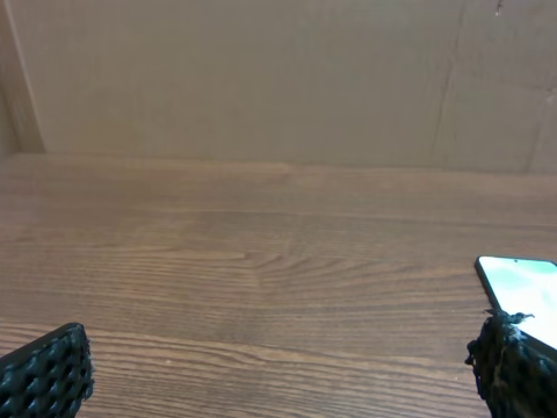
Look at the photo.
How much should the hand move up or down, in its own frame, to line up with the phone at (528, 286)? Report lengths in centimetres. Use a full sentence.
In the gripper's own frame, the vertical correction needed to align with the phone at (528, 286) is 14.4 cm down.
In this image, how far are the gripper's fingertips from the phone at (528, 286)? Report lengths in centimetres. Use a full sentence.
The gap between the jaw tips and the phone at (528, 286) is about 34.8 cm.
